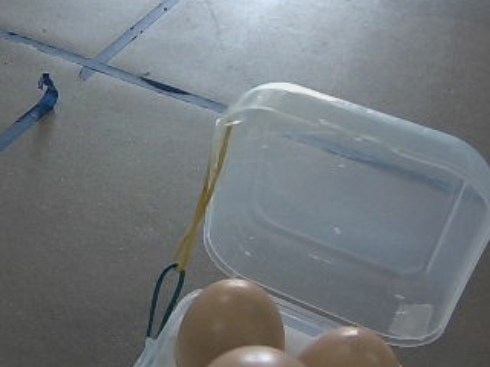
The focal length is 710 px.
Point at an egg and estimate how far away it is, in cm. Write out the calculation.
Location: (233, 314)
Edges: (175, 343), (275, 305)
Span in pixels = √((275 - 175)² + (343 - 305)²) = 107 px
Real span ≈ 4.2 cm
Distance = focal length · real span / span in pixels = 710 · 4.2 / 107 = 27.9 cm
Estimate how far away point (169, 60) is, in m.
0.541
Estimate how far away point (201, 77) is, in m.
0.526
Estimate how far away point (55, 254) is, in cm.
36.5
